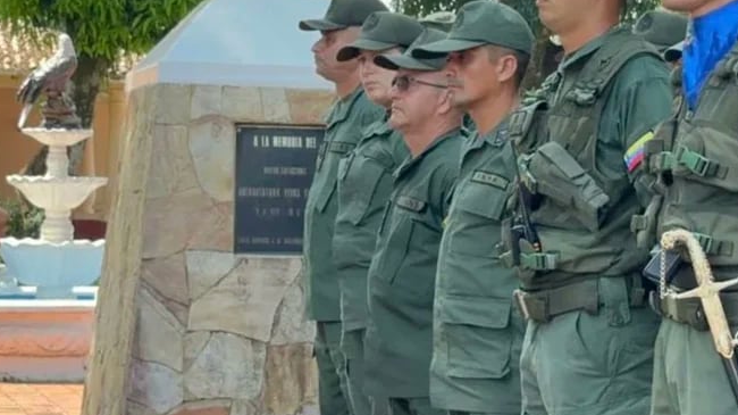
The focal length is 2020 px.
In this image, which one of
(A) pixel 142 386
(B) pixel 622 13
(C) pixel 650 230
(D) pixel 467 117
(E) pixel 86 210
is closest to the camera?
(C) pixel 650 230

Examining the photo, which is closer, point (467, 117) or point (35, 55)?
point (467, 117)

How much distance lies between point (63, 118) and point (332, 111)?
11886 mm

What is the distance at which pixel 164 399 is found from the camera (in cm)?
869

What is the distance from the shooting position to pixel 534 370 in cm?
520

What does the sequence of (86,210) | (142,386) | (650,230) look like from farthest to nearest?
(86,210) > (142,386) > (650,230)

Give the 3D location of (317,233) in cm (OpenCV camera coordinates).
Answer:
(-19, 10, 754)

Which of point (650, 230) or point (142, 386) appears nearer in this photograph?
point (650, 230)

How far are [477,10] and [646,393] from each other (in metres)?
1.53

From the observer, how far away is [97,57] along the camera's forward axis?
31.5 m

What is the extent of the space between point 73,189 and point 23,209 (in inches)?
549

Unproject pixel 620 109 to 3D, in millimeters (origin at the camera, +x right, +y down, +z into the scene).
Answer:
(654, -254, 5253)

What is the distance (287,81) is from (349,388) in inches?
78.1

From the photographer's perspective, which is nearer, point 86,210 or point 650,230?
point 650,230

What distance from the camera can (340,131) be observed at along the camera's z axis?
302 inches

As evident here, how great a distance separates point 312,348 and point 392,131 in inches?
73.3

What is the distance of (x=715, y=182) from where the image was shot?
4549 mm

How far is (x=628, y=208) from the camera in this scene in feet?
17.0

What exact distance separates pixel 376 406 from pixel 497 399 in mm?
930

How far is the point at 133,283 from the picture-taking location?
8728 mm

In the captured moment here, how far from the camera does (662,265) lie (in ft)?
15.1

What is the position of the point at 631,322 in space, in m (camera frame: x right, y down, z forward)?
(0.66, 0.29, 5.08)

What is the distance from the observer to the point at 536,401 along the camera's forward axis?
5260mm
